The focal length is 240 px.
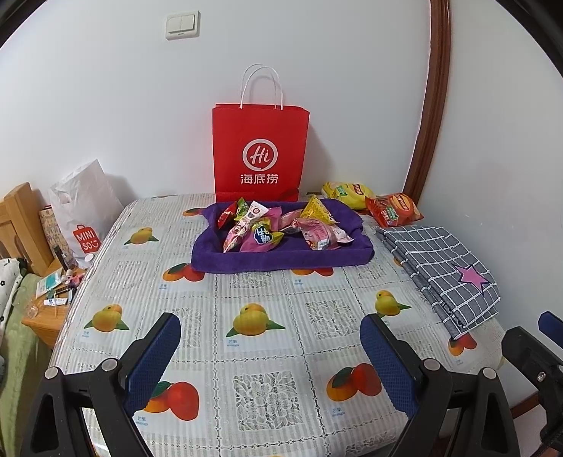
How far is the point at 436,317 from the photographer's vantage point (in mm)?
353

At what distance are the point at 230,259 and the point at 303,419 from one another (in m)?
0.287

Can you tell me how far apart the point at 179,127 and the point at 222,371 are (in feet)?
1.986

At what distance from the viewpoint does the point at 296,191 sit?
2.083 feet

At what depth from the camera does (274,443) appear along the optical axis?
7.04 inches

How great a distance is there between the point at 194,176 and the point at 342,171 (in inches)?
18.64

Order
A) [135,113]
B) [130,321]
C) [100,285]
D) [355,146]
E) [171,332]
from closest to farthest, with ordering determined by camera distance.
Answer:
[171,332] < [130,321] < [100,285] < [135,113] < [355,146]

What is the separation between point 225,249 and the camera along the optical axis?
1.411 ft

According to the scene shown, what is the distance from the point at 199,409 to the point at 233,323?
0.471 feet

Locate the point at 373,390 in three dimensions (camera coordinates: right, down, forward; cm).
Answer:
(12.9, 21.4, 24.3)

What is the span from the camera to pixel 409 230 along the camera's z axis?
0.572 m

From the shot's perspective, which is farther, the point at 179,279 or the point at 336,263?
the point at 336,263

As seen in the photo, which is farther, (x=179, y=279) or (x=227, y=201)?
(x=227, y=201)

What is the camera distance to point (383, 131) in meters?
0.689

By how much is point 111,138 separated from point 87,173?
146 millimetres

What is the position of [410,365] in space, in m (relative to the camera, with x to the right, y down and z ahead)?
(0.048, 0.048, 0.065)

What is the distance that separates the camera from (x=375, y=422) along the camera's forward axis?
20.1 cm

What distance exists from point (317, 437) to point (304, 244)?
379 millimetres

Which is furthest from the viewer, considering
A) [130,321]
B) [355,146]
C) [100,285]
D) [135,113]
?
[355,146]

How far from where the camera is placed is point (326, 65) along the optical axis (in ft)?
1.772

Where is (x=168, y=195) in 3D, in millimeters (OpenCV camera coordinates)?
(-350, -109, 669)

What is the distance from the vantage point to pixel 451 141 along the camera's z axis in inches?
23.52

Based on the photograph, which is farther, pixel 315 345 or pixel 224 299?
pixel 224 299
